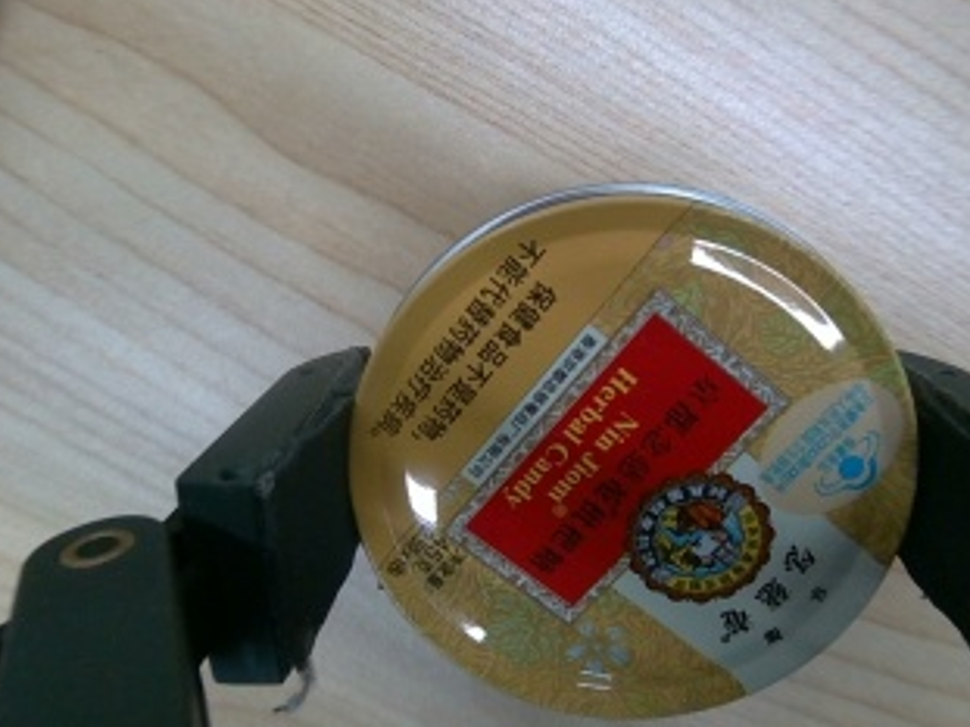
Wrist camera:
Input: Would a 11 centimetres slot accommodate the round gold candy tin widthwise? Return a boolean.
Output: True
